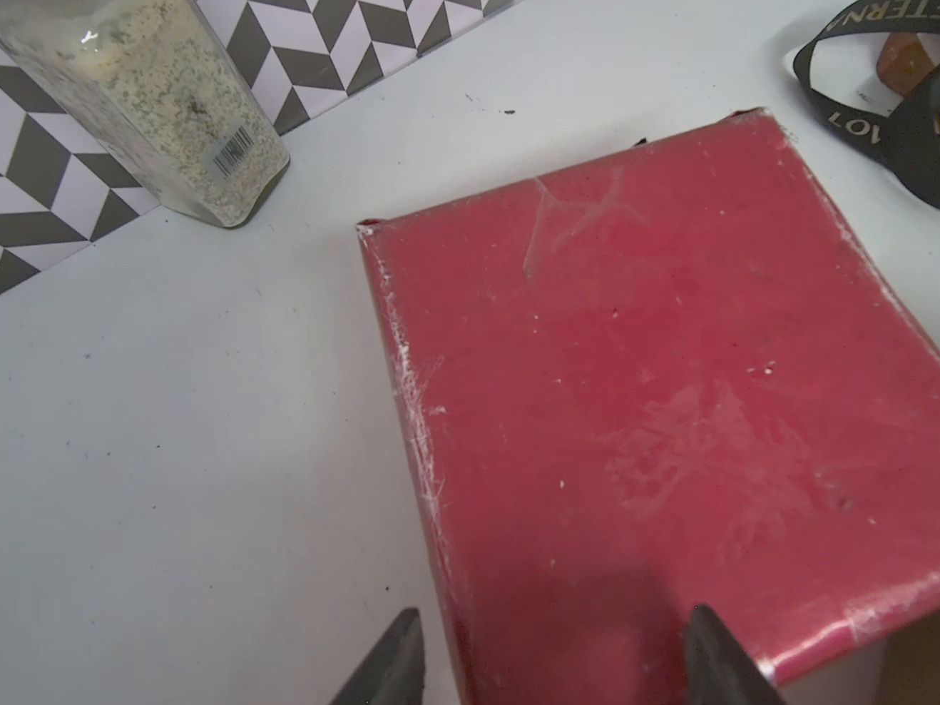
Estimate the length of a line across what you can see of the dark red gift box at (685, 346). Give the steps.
Actual size: about 13.4 cm
Opposite edges: (629, 151), (783, 682)
Size in pixels = sqrt((783 - 629)^2 + (682 - 151)^2) = 553 px
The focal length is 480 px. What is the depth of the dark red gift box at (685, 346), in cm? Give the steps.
Distance = focal length * actual size / size in pixels = 480 * 13.4 / 553 = 11.6 cm
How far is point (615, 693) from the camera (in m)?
0.091
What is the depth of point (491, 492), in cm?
11.0
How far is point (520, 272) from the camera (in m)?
0.136
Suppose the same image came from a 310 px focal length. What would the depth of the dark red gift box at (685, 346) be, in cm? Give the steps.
Distance = focal length * actual size / size in pixels = 310 * 13.4 / 553 = 7.5 cm
